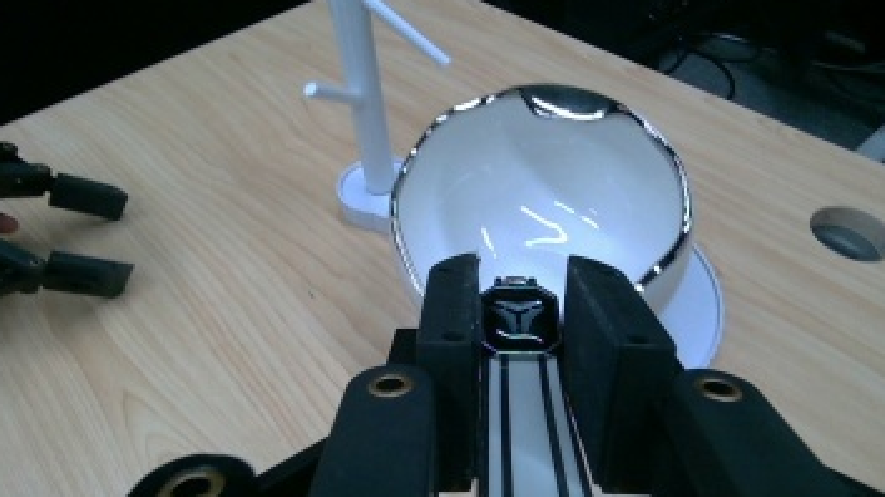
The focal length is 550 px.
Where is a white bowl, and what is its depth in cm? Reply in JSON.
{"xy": [537, 197], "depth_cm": 29.9}
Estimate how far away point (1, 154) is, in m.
0.32
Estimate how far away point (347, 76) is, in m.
0.30
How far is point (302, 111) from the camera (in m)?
0.45
